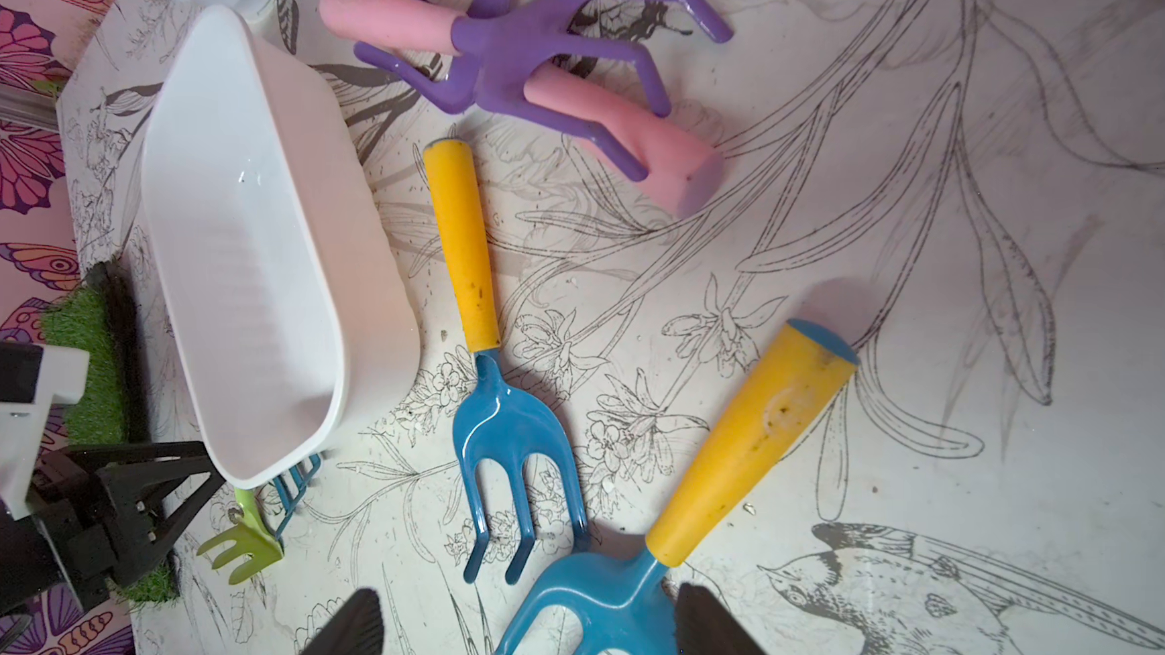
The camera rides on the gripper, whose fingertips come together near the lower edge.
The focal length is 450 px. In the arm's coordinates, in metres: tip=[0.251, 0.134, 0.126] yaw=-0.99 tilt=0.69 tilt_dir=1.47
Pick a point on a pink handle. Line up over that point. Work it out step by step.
Pink handle: at (685, 165)
Going straight down, the gripper lands at: (682, 472)
Offset right in the image ≈ 0.006 m
Offset up in the image ≈ 0.112 m
Image right, in the arm's axes = (cos(yaw), sin(yaw)) = (cos(-0.99), sin(-0.99)) = (0.549, -0.836)
Image up, in the arm's axes = (-sin(yaw), cos(yaw)) = (0.836, 0.549)
Move = offset right × image right + offset up × image up = 0.006 × (0.549, -0.836) + 0.112 × (0.836, 0.549) = (0.097, 0.056) m
New position = tip + move = (0.251, 0.134) + (0.097, 0.056) = (0.348, 0.190) m
Distance to move = √(0.097² + 0.056²) = 0.112 m
Lined up to begin with (within 0.02 m)? 0.112 ≥ 0.02, so no
